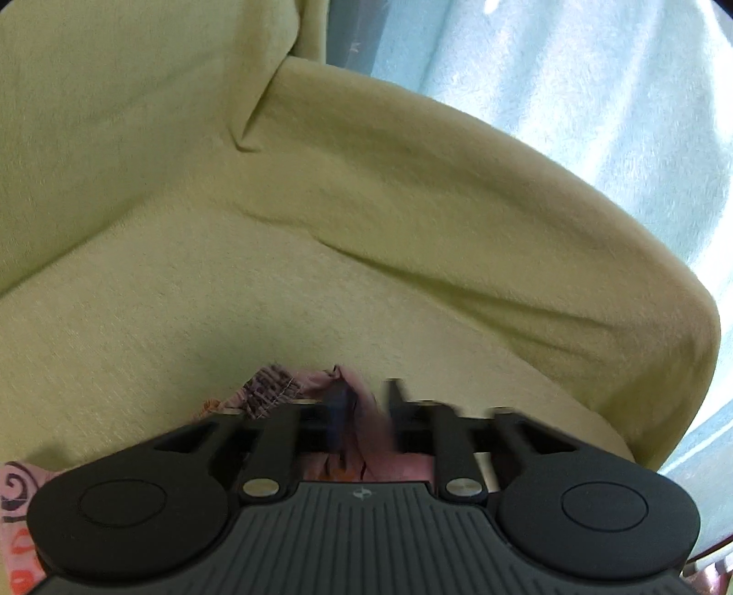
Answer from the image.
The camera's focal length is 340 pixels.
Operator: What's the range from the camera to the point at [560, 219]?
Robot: 10.0 inches
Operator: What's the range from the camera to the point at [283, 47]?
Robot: 11.5 inches
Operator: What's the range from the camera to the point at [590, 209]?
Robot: 9.3 inches
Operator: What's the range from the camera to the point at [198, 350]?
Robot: 7.2 inches
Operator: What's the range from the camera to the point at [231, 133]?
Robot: 13.1 inches
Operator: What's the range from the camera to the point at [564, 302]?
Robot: 11.1 inches
